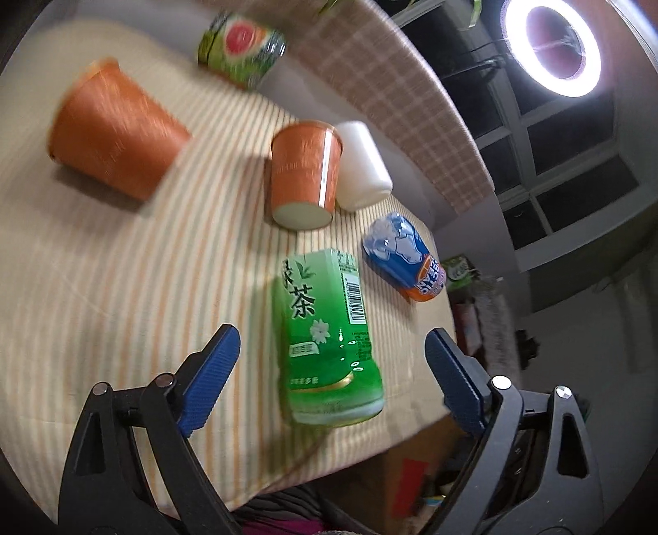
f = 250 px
the bottle located at (332, 377) - width (inches): 2
measured distance the striped cloth located at (113, 287) to the bottle located at (332, 377) (inches): 6
estimated depth of the copper cup located at (131, 154) (inches): 4
